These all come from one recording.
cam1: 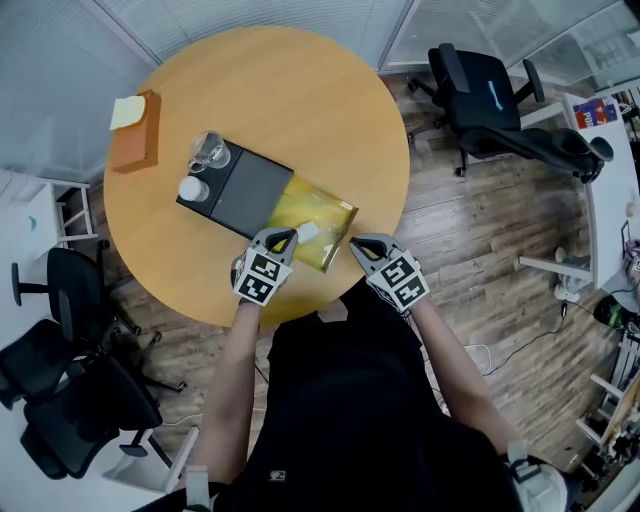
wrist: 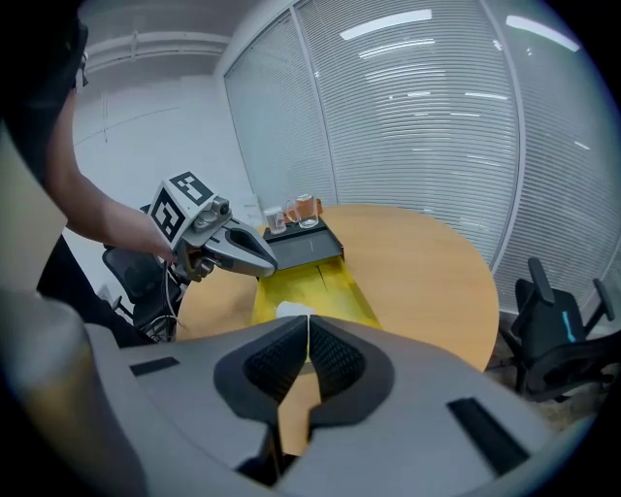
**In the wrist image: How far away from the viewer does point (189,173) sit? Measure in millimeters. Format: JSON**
{"estimate_mm": 163}

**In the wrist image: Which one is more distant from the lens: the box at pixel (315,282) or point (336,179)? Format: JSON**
{"estimate": "point (336,179)"}

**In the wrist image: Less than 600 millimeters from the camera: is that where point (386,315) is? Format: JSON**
{"estimate": true}

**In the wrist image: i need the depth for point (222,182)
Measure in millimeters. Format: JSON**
{"estimate_mm": 1486}

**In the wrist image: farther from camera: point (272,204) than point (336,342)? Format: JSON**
{"estimate": true}

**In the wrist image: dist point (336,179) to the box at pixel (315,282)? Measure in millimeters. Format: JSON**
{"estimate_mm": 877}

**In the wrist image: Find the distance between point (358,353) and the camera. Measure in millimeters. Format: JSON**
{"estimate_mm": 56}

